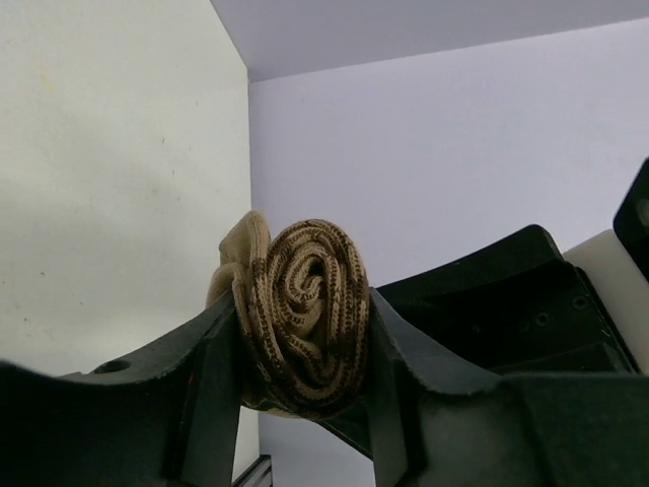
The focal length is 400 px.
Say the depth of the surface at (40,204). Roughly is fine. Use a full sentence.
Seen from the camera, the surface at (40,204) lies at a depth of 0.26 m.
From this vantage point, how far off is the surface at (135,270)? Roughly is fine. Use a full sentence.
The depth of the surface at (135,270) is 0.36 m.
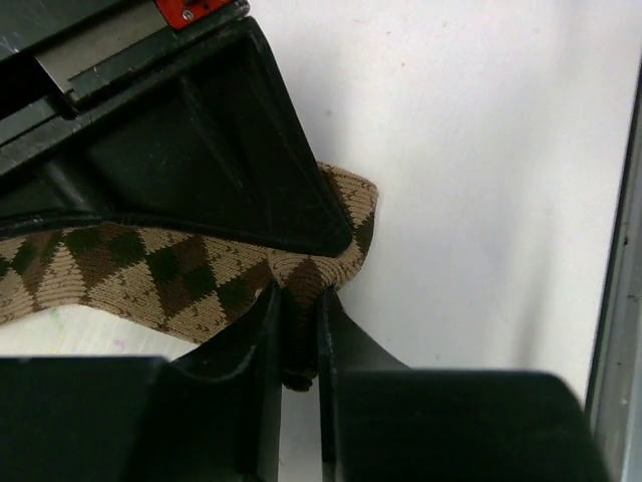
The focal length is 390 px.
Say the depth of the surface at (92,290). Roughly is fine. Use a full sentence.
Seen from the camera, the surface at (92,290) lies at a depth of 0.16 m.
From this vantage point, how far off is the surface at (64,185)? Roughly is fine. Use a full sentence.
The depth of the surface at (64,185) is 0.10 m.
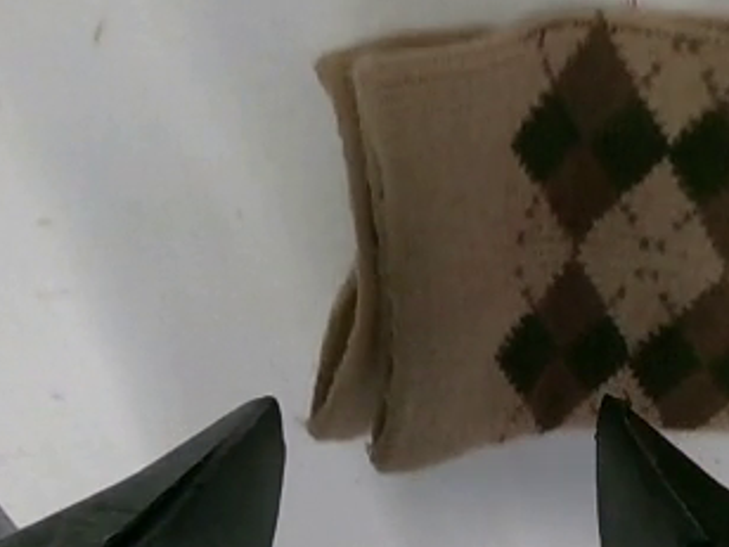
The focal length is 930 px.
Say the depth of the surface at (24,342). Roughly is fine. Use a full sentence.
Seen from the camera, the surface at (24,342) lies at a depth of 0.19 m.
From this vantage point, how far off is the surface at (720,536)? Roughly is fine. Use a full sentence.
The depth of the surface at (720,536) is 0.09 m.
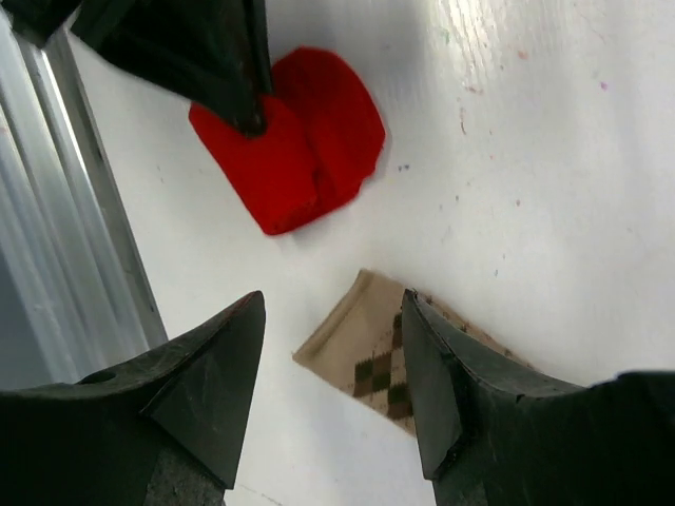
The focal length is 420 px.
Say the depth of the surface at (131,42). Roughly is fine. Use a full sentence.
Seen from the camera, the surface at (131,42) lies at a depth of 0.17 m.
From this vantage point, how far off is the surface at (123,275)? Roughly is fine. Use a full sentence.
The depth of the surface at (123,275) is 0.28 m.
